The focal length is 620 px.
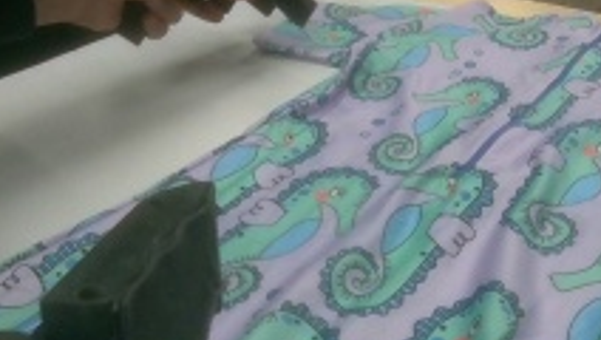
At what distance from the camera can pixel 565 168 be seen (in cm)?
32.1

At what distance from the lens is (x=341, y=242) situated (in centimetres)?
30.2

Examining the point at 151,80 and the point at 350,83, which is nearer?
the point at 350,83

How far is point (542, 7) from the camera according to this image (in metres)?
0.579

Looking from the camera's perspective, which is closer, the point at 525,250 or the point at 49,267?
the point at 525,250

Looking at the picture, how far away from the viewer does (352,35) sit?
0.519 m

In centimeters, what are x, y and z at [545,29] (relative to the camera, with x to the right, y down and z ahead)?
(19.0, -10.9, 45.9)

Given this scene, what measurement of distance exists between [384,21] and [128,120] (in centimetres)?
23.3

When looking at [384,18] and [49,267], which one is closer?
[49,267]

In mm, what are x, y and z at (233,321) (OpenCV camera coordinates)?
(-29, 67, 275)

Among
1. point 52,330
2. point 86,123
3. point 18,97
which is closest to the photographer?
point 52,330

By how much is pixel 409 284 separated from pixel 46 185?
0.241 m

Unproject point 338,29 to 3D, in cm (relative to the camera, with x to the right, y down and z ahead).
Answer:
(3.4, -12.1, 53.2)

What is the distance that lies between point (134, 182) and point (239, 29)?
227mm

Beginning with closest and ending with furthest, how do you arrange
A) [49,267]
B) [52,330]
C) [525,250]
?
[52,330], [525,250], [49,267]

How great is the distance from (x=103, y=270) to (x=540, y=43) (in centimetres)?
43.3

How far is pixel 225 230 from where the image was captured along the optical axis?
33.1cm

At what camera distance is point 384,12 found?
550 millimetres

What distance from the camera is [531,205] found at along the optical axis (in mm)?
299

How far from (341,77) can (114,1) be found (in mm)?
166

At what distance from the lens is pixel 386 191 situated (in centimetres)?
33.6

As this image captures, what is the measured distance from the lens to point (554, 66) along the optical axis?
41.3 cm

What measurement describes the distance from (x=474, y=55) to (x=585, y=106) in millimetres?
102
